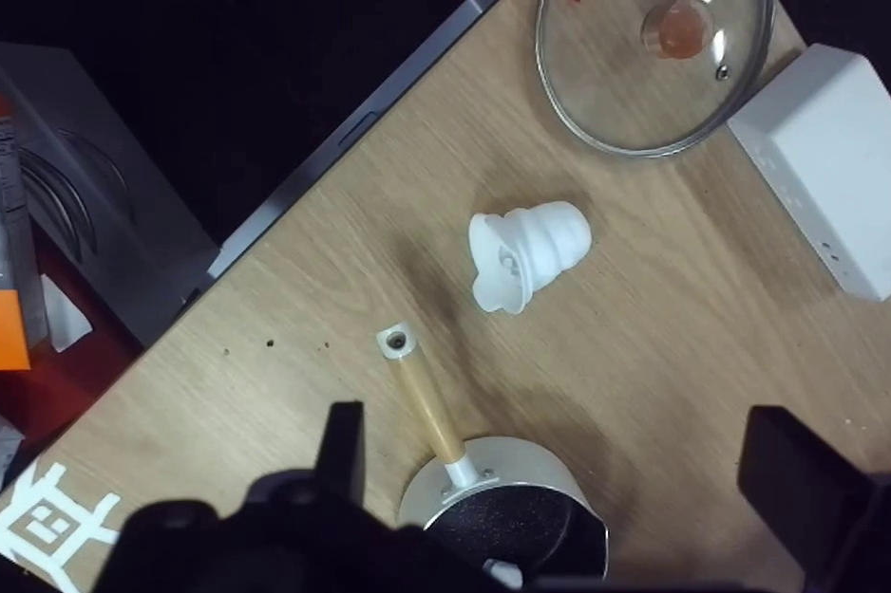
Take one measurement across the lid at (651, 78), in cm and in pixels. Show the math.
True span ≈ 16.2 cm
Opposite edges: (540, 78), (757, 78)
Span in the image = 757 − 540 = 217 px
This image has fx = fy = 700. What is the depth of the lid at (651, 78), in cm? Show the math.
Distance from the camera = focal length × true span / span in the image = 700 × 16.2 / 217 = 52.3 cm
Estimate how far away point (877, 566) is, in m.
0.09
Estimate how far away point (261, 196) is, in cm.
127.1
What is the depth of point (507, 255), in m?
0.48
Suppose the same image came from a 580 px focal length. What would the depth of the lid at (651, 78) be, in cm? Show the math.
Distance from the camera = focal length × true span / span in the image = 580 × 16.2 / 217 = 43.3 cm
